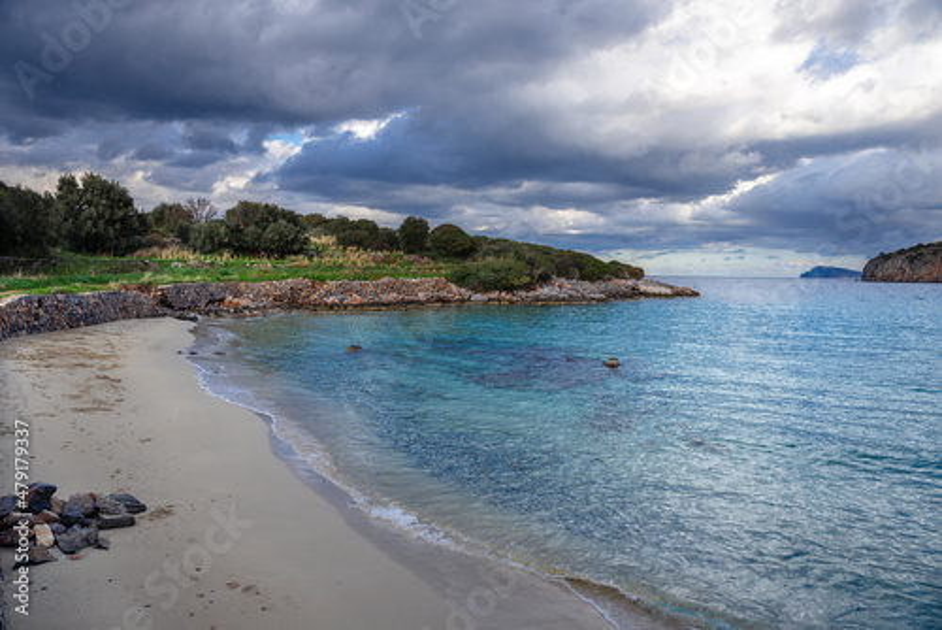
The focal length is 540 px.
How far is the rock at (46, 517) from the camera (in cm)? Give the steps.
Edge pixels: (34, 517), (61, 518)
Physical size ≈ 30.4 cm
Size in pixels = √((61 − 34)² + (518 − 517)²) = 27 px
Distance from the camera = focal length × physical size / size in pixels = 540 × 30.4 / 27 = 608.0 cm
